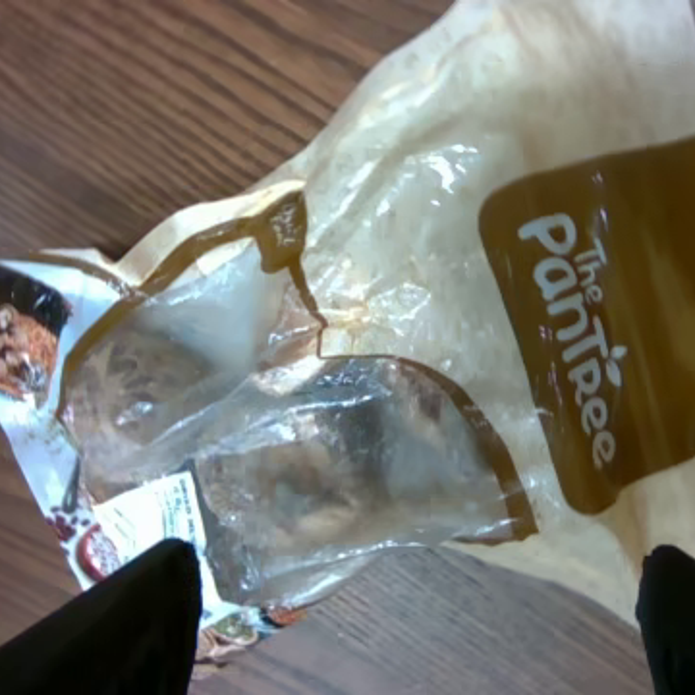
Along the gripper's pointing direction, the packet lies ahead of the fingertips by 0.067 m.
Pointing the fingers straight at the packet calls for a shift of 0.001 m left and 0.007 m up.
